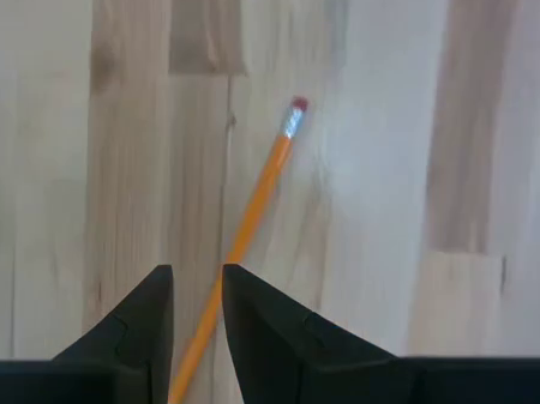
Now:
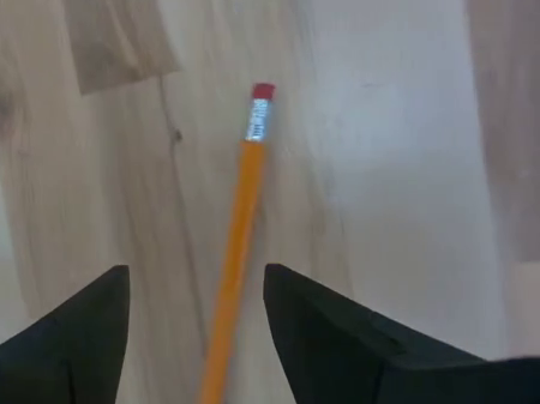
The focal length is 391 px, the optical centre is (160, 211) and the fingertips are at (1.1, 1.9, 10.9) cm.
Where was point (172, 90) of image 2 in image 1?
[236, 87]
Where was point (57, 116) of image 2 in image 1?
[146, 86]
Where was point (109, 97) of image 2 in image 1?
[190, 82]
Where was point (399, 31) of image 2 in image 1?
[395, 84]
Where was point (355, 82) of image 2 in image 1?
[357, 113]
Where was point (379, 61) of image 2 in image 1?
[378, 101]
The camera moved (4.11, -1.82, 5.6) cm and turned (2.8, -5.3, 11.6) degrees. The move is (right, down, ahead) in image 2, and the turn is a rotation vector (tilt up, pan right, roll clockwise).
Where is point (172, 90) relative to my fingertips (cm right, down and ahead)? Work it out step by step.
In image 1: (236, 87)
Lens distortion: small
Without the rotation = (236, 87) rotated by (-2.8, 5.3, -11.6) degrees = (248, 89)
Shift in x = 248 - 172 = 76 px
Pixels from centre = 248 - 160 = 88 px
Depth = (focal length * move right - pixels from centre * move ahead) / shift = (391 * 4.11 - 88 * 5.6) / 76 = (1607.01 - 492.8) / 76 = 1114.21 / 76 = 14.7 cm
Right of the camera = (x - centre x) * depth / focal length = (172 - 160) * 14.7 / 391 = 0.5 cm
Down from the camera = (y - centre y) * depth / focal length = (90 - 211) * 14.7 / 391 = -4.5 cm
Offset = (right, down, depth) - fingertips = (0.5, -4.5, 14.7) - (1.1, 1.9, 10.9) = (-0.6, -6.4, 3.8) cm
Between the fingers? no
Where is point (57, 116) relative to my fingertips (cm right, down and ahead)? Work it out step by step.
In image 1: (146, 86)
Lens distortion: small
Without the rotation = (146, 86) rotated by (-2.8, 5.3, -11.6) degrees = (159, 108)
Shift in x = 159 - 57 = 102 px
Pixels from centre = 159 - 160 = -1 px
Depth = (focal length * move right - pixels from centre * move ahead) / shift = (391 * 4.11 - (-1) * 5.6) / 102 = (1607.01 - (-5.6)) / 102 = 1612.61 / 102 = 15.8 cm
Right of the camera = (x - centre x) * depth / focal length = (57 - 160) * 15.8 / 391 = -4.2 cm
Down from the camera = (y - centre y) * depth / focal length = (116 - 211) * 15.8 / 391 = -3.8 cm
Offset = (right, down, depth) - fingertips = (-4.2, -3.8, 15.8) - (1.1, 1.9, 10.9) = (-5.3, -5.7, 4.9) cm
Between the fingers? no
